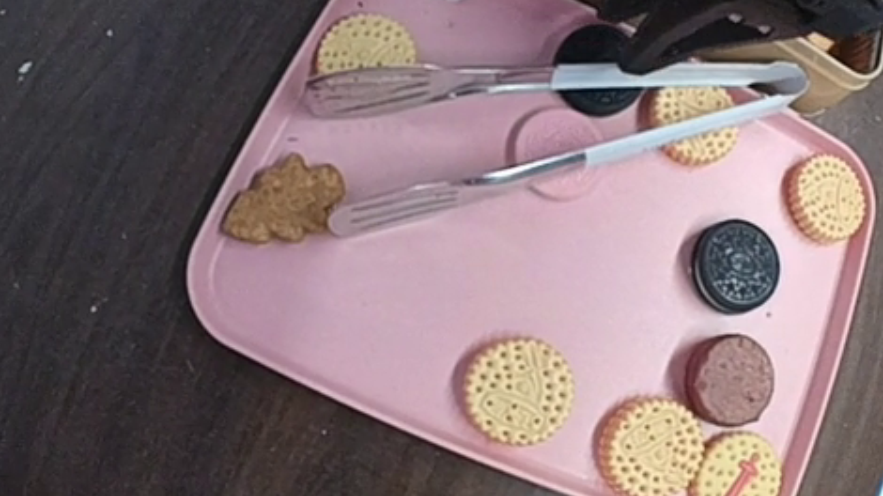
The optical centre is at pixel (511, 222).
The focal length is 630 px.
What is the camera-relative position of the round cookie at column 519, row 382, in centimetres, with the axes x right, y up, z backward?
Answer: (0.3, -6.8, -26.4)
